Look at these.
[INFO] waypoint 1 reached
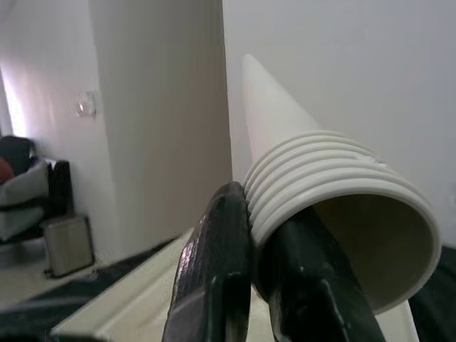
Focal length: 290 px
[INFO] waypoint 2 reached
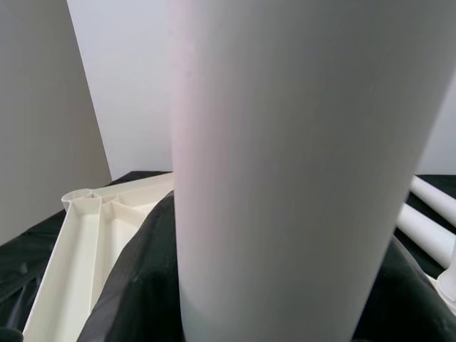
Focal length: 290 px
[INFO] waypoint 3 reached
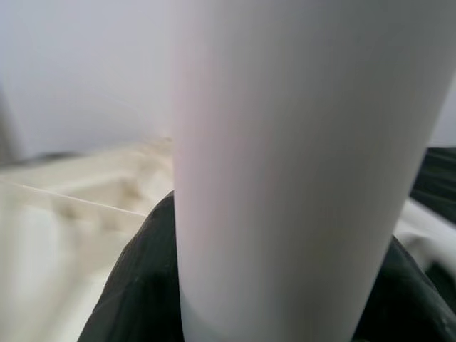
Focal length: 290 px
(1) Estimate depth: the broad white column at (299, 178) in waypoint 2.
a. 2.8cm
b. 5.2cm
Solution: b
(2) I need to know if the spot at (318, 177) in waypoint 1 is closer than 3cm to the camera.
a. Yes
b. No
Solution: b
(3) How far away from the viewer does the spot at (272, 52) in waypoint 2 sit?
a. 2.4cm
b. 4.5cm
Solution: b
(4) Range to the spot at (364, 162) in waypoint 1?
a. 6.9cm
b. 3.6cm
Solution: a
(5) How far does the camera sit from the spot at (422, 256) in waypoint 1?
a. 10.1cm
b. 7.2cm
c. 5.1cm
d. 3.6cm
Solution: b
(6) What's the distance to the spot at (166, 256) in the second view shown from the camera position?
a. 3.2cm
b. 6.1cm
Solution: b
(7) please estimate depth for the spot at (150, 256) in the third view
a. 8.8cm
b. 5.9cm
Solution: b
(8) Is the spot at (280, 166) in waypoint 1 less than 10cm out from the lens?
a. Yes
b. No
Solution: a
